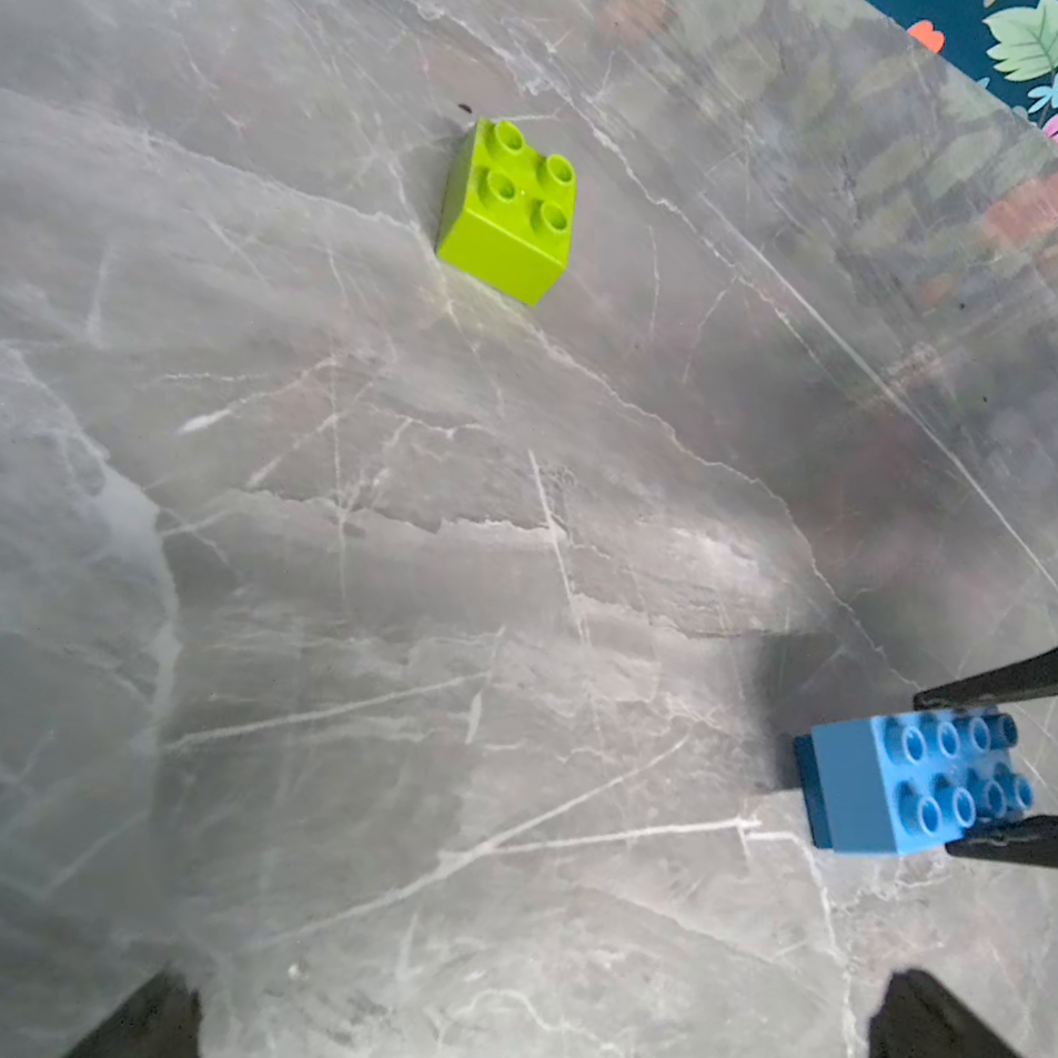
Q: narrower than 60 mm, the lime brick at pixel (x=505, y=232)?
A: Yep
Q: Find the real distance, not the image one, between the lime brick at pixel (x=505, y=232) and the light-blue studded plastic brick at pixel (x=905, y=778). Answer in millimeters.
A: 170 mm
